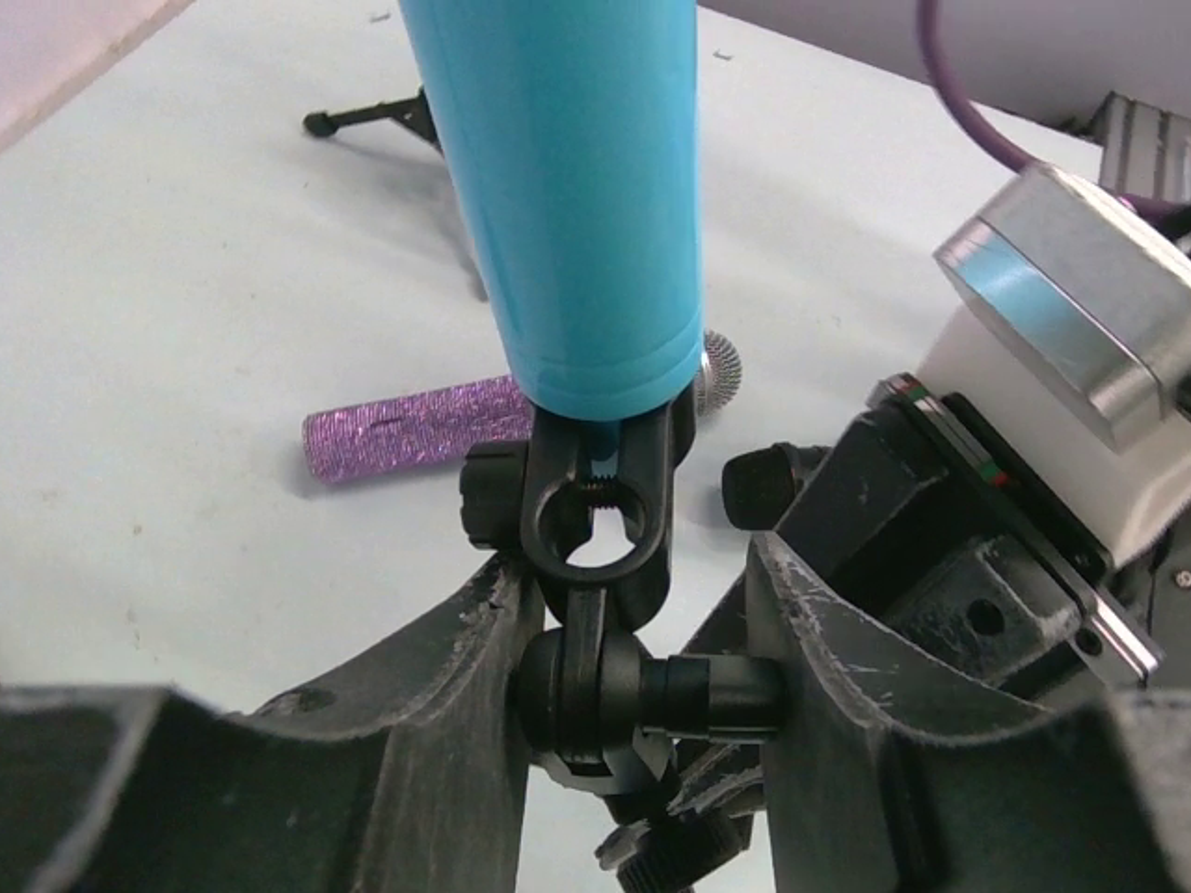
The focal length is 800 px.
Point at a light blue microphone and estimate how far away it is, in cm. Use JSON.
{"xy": [557, 75], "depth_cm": 8.5}
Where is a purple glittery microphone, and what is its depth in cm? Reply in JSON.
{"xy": [419, 428], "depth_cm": 41.8}
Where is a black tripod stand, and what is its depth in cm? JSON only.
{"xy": [408, 110], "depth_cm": 52.0}
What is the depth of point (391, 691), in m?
0.076
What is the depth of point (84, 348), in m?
0.457
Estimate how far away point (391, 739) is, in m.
0.058
